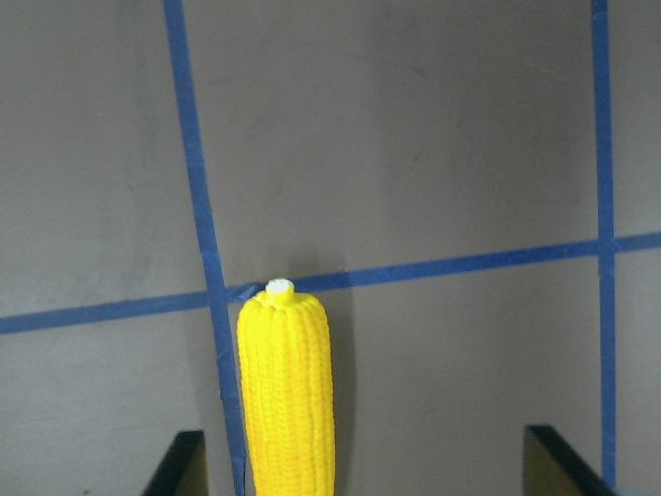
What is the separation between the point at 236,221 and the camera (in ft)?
0.951

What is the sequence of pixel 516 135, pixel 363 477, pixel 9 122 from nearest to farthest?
pixel 9 122, pixel 516 135, pixel 363 477

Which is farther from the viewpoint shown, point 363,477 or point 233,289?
point 363,477

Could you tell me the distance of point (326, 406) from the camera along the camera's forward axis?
0.274 meters

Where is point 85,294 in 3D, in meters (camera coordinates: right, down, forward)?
(-0.136, 0.026, 0.287)

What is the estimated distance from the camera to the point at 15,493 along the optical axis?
30.4cm

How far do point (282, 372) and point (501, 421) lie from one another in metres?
0.159

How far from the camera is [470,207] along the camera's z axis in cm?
30.4

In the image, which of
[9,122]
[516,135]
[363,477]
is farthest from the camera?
[363,477]

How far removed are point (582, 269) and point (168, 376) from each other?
10.07 inches

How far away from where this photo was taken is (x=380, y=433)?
323 millimetres

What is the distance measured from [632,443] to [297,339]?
0.249 metres

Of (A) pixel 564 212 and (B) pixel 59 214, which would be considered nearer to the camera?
(B) pixel 59 214

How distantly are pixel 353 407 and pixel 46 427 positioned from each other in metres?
0.180

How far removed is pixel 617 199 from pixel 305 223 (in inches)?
7.37

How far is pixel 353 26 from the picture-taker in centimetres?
27.9

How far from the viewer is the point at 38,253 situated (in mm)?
281

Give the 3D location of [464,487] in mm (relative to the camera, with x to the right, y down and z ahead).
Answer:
(87, 155, 338)

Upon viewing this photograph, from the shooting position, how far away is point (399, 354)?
1.034 ft

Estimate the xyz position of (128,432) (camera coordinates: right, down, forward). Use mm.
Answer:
(-119, 109, 305)

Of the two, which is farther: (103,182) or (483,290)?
(483,290)

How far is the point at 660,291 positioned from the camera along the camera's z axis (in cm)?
32.9

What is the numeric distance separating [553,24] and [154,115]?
0.224 meters
